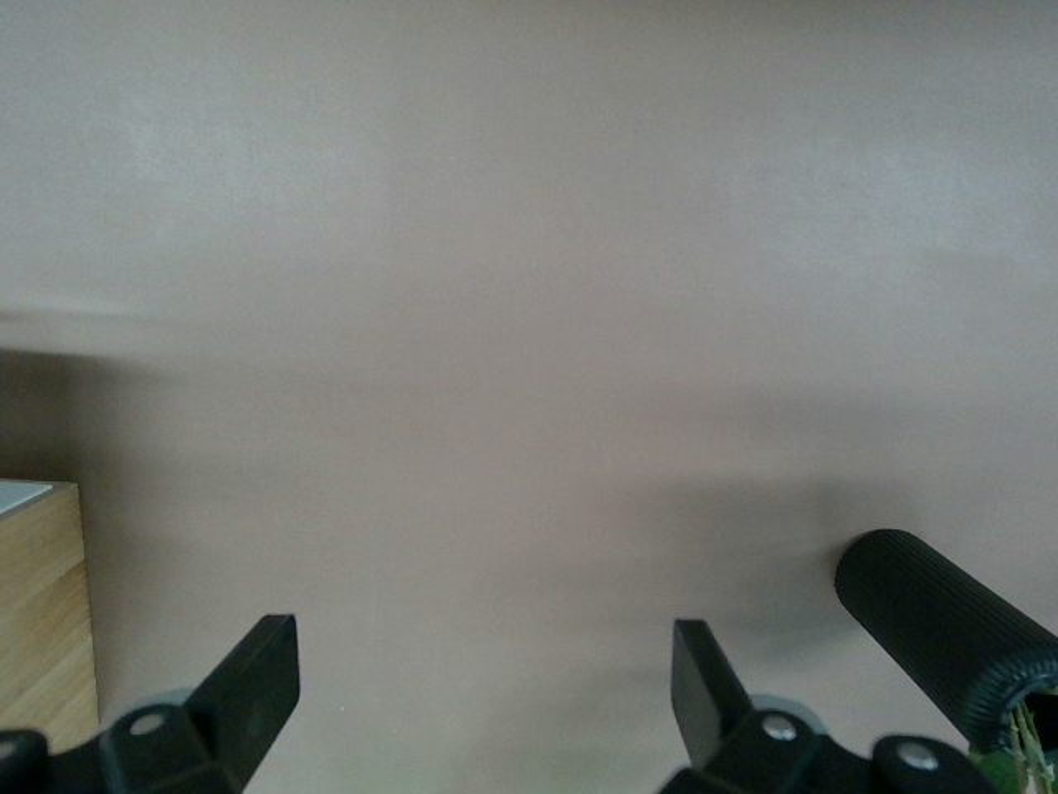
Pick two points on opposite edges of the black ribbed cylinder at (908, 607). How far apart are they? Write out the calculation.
Actual size ~ 18.7 cm
Opposite edges: (843, 556), (1021, 696)
Size in the image = sqrt((1021 - 843)**2 + (696 - 556)**2) = 226 px
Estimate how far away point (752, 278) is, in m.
0.544
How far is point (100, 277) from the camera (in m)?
0.529
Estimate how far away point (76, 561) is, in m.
0.575
